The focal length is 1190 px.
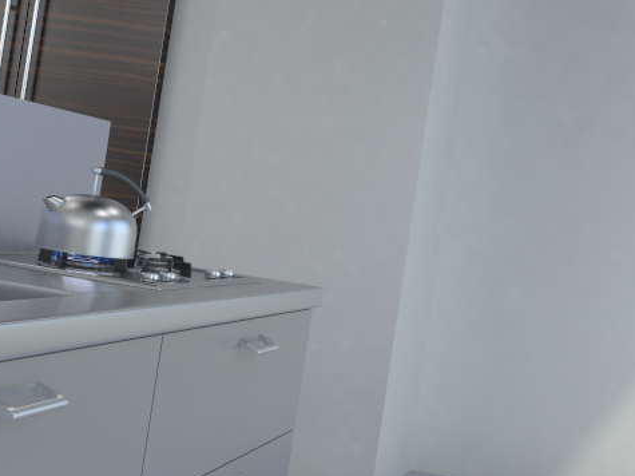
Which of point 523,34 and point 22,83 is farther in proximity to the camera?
point 523,34

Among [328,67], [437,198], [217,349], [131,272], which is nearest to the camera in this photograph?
[217,349]

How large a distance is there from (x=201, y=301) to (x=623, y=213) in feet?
10.4

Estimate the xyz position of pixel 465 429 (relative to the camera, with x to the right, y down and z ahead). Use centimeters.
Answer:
(68, 88, 541)

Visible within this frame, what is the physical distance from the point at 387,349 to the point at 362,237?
45 cm

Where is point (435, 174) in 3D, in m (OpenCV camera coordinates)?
(0.49, -0.27, 4.96)

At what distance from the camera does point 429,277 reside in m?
5.22

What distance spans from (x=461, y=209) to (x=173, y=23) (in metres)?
1.55

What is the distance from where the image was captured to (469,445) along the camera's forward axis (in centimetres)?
541

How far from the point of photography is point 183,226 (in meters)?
4.87

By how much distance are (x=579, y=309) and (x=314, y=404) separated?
1.36m

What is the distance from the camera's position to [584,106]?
208 inches

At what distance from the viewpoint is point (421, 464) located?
547cm

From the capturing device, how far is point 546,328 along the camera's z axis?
5.32 meters

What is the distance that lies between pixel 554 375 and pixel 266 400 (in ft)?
8.08

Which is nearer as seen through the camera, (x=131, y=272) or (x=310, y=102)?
(x=131, y=272)

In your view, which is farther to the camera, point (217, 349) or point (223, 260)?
point (223, 260)

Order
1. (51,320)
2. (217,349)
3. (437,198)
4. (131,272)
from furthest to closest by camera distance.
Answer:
(437,198) > (131,272) > (217,349) > (51,320)

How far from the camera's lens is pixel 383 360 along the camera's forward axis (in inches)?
183

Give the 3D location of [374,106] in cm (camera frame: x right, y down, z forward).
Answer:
(23, -52, 466)

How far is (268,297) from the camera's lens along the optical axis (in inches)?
116

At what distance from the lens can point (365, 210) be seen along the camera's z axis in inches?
184

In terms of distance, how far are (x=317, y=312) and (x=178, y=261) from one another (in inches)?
70.0
